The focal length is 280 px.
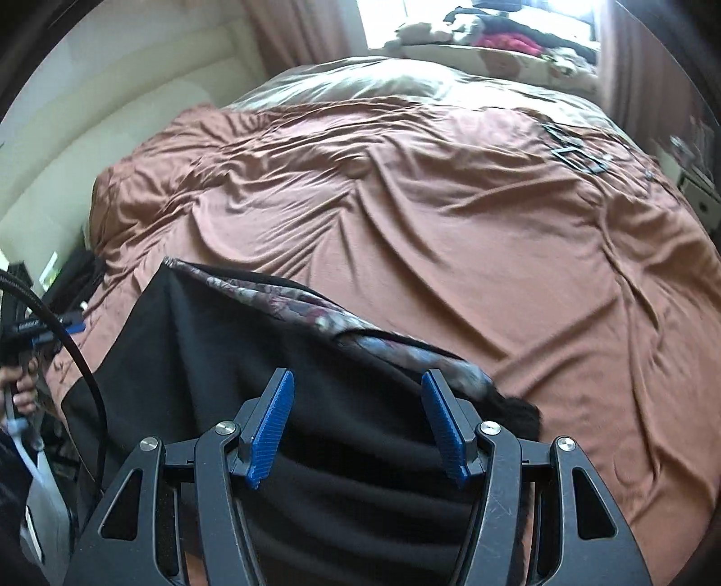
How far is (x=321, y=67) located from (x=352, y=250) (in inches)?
38.52

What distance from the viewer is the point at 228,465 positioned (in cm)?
6.3

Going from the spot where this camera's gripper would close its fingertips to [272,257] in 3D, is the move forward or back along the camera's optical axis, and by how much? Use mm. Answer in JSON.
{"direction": "forward", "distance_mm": 227}

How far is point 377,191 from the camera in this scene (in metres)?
0.375

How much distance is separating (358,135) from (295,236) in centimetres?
28.8

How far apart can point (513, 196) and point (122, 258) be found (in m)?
0.714

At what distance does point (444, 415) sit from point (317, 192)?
0.402m

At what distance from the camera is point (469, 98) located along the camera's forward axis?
59.7cm

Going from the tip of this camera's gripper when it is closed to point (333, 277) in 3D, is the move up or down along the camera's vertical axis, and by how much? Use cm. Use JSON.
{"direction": "up", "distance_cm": 6.6}

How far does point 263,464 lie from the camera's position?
0.072 m

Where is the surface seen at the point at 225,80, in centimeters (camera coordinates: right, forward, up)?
(-58.6, 87.0, 98.7)

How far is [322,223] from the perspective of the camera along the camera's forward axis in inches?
14.54

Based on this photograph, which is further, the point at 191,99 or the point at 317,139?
the point at 191,99

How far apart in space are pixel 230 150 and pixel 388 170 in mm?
473

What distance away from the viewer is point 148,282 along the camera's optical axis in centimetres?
38.8

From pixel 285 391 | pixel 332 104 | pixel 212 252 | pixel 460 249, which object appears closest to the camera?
pixel 285 391

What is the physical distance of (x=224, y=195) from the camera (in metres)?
0.488

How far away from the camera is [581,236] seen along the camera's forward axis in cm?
26.9

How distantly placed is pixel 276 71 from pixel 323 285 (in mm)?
1327

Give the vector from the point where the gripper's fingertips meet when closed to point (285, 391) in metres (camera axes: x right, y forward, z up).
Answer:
(-0.029, -0.023, 0.003)

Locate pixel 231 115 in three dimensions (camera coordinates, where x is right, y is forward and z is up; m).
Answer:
(-0.395, 0.691, 0.594)

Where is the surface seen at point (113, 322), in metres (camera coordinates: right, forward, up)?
(-0.421, 0.361, -0.030)

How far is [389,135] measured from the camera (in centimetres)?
47.0

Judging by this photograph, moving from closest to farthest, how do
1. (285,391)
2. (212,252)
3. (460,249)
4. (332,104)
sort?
(285,391)
(460,249)
(212,252)
(332,104)

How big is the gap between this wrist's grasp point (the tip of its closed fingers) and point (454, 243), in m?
0.220

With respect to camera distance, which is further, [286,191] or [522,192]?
[286,191]

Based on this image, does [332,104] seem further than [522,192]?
Yes
